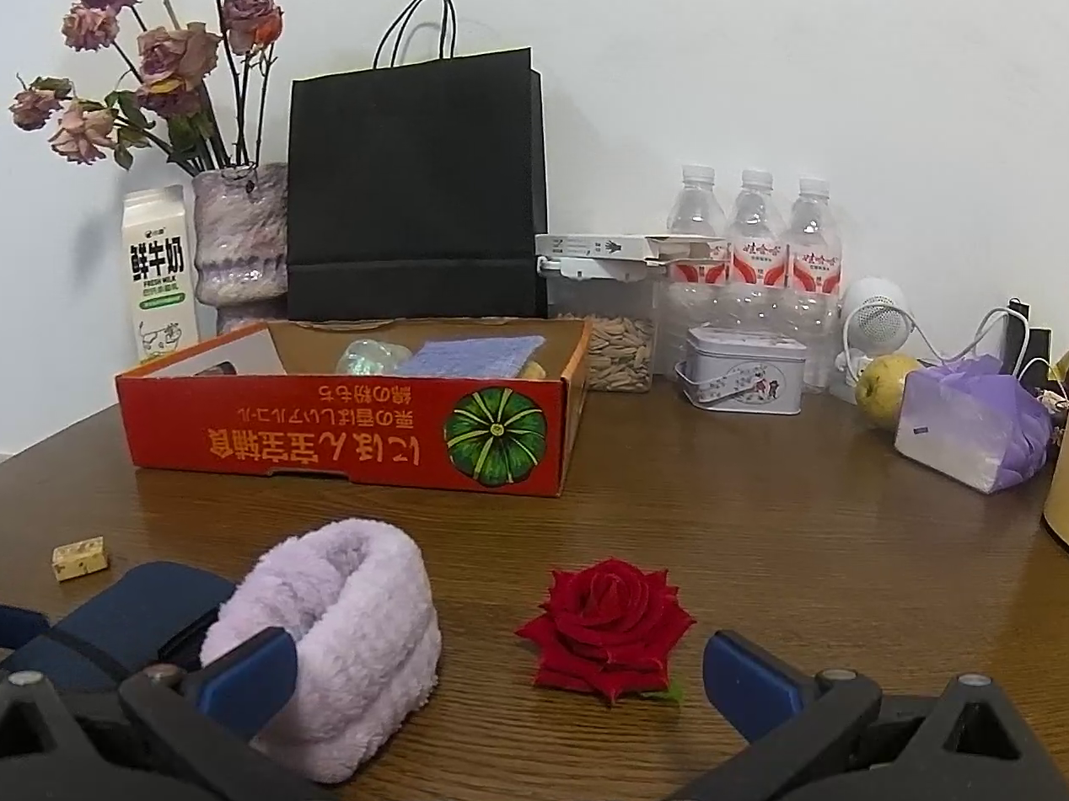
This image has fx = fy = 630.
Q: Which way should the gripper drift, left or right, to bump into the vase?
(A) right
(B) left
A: B
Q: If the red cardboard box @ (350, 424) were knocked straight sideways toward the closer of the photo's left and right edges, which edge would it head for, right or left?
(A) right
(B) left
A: B
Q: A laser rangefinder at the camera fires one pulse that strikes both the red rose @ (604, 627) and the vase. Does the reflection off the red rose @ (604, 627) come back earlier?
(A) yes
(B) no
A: A
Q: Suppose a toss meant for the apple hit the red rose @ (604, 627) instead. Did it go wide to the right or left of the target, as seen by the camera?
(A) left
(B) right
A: A
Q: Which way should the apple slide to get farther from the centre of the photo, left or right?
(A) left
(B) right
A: B
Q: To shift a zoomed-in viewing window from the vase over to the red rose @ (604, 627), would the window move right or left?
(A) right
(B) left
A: A
